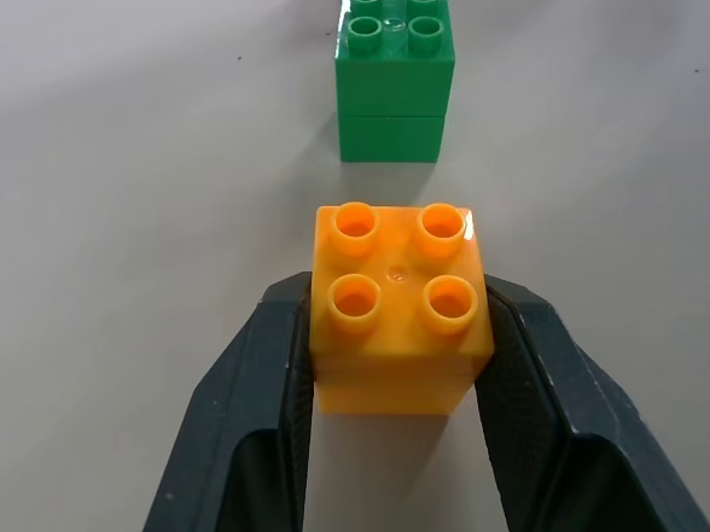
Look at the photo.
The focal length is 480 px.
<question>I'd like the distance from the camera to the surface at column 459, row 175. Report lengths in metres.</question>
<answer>~0.147 metres</answer>
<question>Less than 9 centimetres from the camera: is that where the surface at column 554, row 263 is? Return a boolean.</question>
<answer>False</answer>
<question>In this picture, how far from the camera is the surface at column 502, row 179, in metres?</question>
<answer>~0.144 metres</answer>
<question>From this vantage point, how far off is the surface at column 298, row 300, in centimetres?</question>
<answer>~8.0 centimetres</answer>
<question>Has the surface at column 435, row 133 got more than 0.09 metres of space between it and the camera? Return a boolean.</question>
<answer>True</answer>
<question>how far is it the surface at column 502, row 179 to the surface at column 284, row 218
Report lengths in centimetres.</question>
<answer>~6.7 centimetres</answer>
